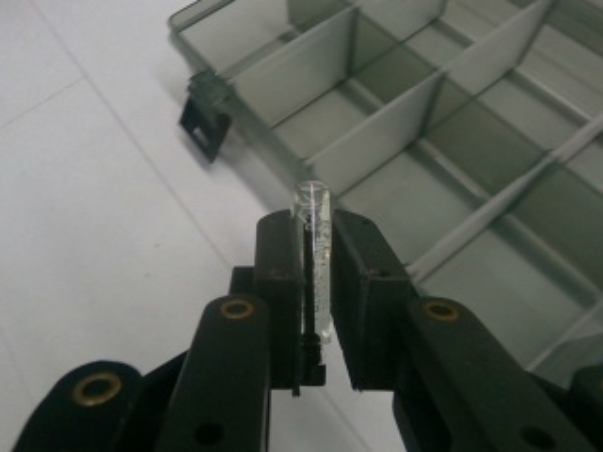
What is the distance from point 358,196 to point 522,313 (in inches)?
2.99

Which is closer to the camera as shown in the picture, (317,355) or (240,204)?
(317,355)

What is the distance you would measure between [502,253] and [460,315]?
0.355 feet

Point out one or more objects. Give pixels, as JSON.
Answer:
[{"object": "clear tube", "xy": [313, 247]}]

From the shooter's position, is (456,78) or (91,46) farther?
(91,46)

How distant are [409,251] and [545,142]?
0.080 m

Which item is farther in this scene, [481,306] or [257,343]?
[481,306]

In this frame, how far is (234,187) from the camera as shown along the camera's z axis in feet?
0.607

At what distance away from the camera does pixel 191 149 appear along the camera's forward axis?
0.638 ft

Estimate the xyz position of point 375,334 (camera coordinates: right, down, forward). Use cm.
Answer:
(1.3, 2.0, 7.5)

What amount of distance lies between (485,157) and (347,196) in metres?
0.055

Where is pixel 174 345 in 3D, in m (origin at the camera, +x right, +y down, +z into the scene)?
(-0.050, 0.047, 0.158)

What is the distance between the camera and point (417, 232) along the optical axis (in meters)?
0.171

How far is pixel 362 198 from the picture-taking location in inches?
7.01

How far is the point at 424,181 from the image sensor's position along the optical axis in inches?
7.09

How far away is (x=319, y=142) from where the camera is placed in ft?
0.628

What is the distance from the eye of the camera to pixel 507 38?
0.556 ft

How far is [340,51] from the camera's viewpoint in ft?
0.609
